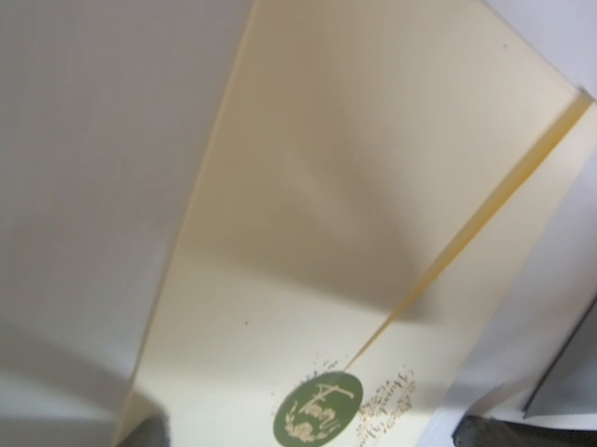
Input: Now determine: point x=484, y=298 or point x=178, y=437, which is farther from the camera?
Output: point x=484, y=298
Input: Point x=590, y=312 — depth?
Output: 153 millimeters
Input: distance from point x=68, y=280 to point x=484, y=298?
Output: 120 millimeters
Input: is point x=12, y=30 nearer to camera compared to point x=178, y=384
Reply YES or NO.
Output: YES
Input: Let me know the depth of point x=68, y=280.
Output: 78 millimeters
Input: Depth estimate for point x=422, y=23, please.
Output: 78 millimeters
